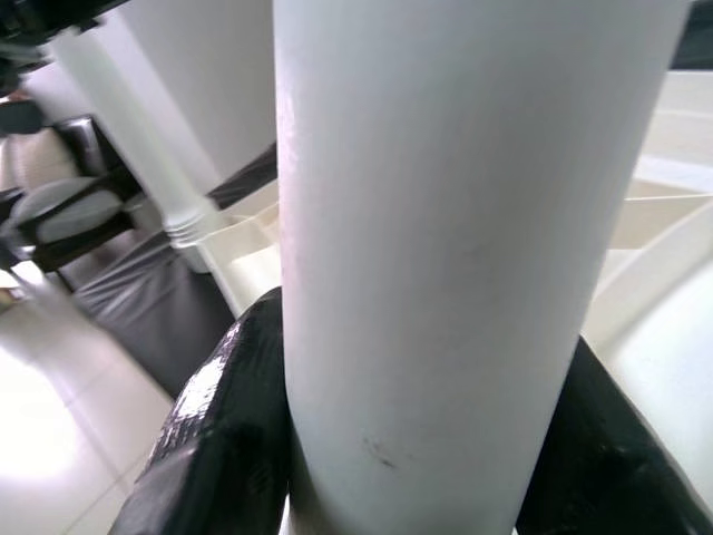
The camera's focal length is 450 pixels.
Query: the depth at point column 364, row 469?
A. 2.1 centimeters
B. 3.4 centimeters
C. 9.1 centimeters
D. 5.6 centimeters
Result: D
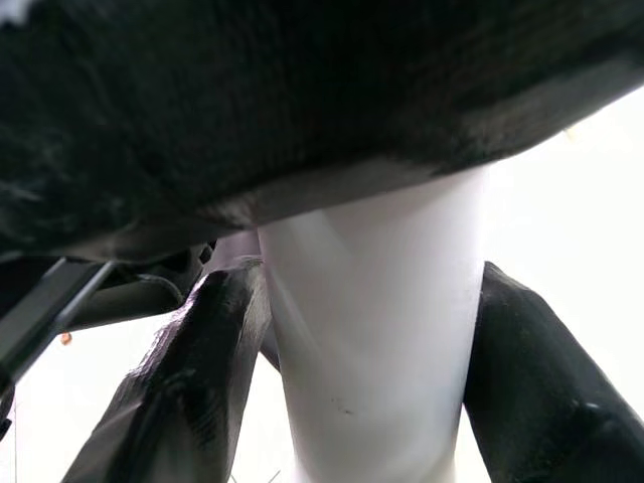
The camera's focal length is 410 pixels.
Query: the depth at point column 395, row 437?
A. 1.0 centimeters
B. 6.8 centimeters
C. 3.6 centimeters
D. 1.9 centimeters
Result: B
